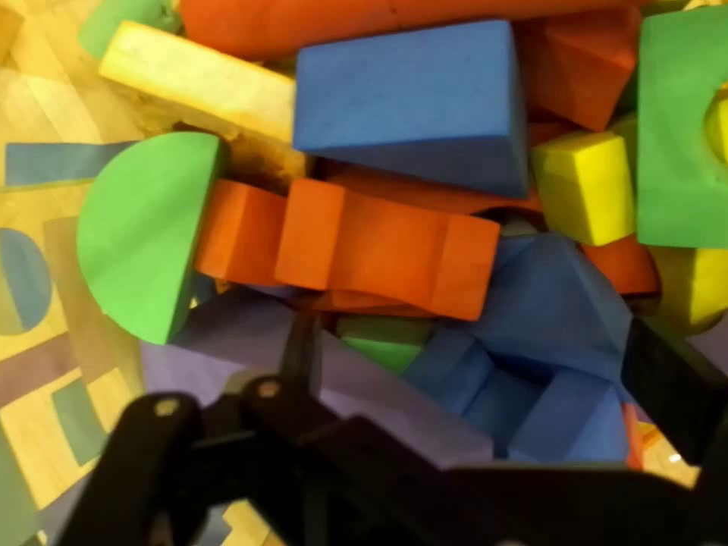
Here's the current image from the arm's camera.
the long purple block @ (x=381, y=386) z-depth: 20.5 cm
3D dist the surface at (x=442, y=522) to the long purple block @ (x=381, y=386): 13.4 cm
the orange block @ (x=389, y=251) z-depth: 20.5 cm
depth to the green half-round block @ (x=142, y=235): 20.3 cm
